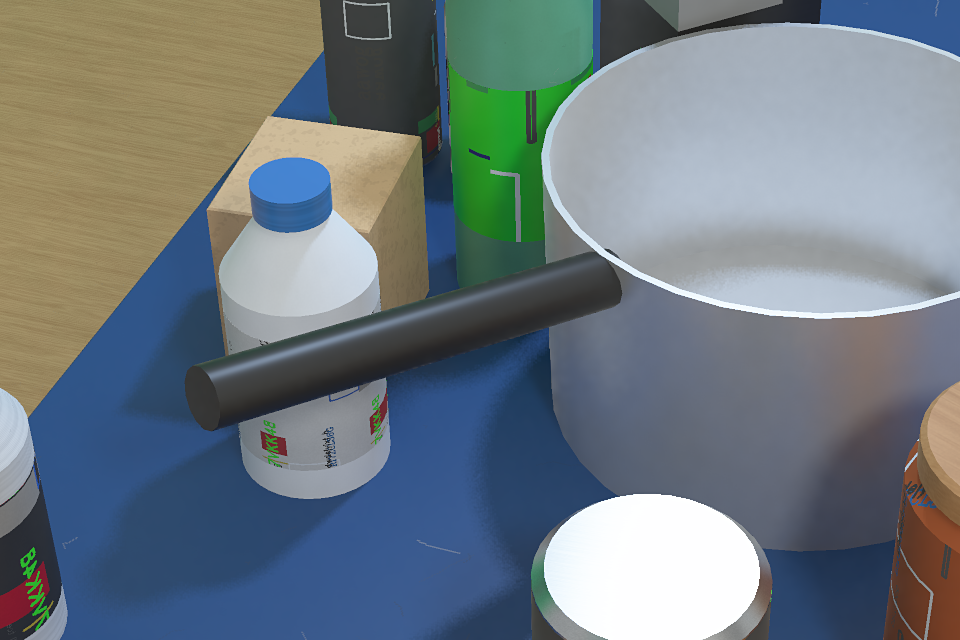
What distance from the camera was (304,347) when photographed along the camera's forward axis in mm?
703

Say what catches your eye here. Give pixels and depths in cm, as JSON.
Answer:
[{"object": "pot", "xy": [728, 215], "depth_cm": 95.5}]

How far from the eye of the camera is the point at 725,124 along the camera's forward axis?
92.6cm

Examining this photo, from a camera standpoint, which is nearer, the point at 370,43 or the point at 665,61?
the point at 665,61

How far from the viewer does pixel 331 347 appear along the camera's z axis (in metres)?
0.707

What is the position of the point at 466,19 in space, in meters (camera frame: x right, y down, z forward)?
(-0.005, -0.120, 0.858)

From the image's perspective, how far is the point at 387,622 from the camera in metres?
0.796

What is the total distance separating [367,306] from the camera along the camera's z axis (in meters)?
0.810

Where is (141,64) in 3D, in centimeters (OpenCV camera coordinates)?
(-38.5, -29.0, 245.1)

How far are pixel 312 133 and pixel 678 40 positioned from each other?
158 mm

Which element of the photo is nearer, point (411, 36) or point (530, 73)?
point (530, 73)

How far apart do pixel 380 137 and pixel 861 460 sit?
0.815 feet

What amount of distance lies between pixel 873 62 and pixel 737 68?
0.185 ft

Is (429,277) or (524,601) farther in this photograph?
(429,277)

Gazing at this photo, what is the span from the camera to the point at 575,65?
870 mm

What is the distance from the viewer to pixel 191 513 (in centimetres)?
84.5

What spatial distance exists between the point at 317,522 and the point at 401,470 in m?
0.043

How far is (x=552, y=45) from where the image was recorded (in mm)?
856
